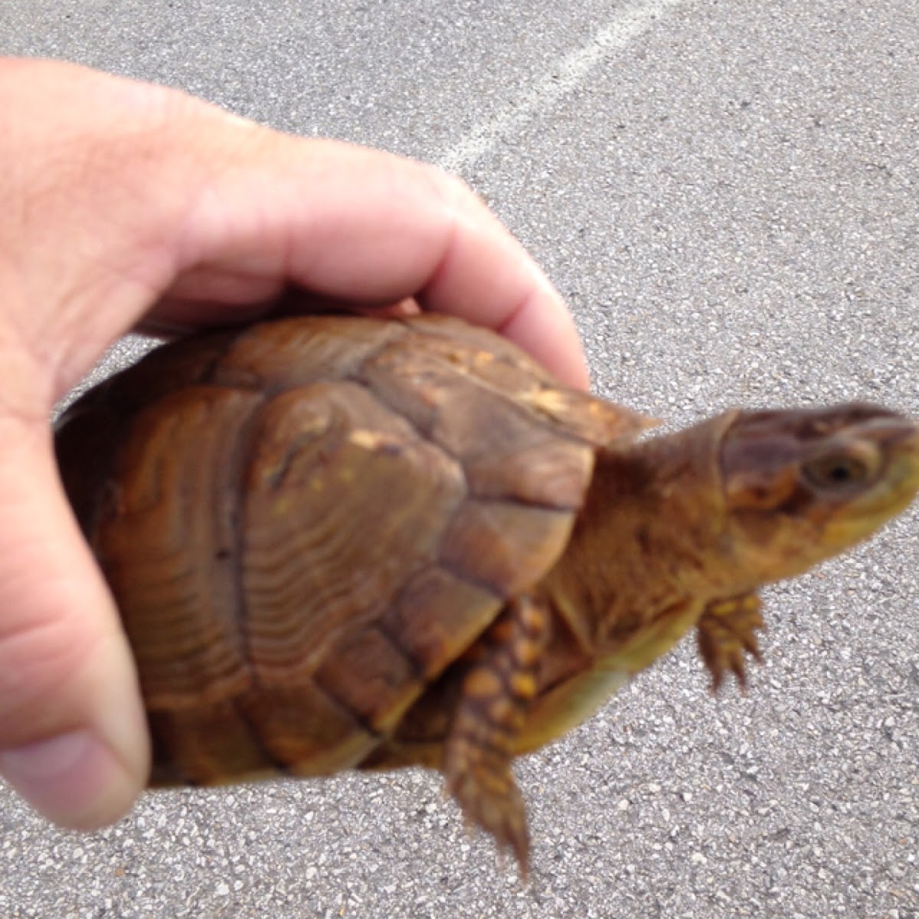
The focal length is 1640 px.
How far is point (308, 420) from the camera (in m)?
0.31
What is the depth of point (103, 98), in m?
0.34
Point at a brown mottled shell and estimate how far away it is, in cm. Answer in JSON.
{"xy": [318, 523], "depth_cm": 30.6}
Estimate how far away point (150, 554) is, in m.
0.32
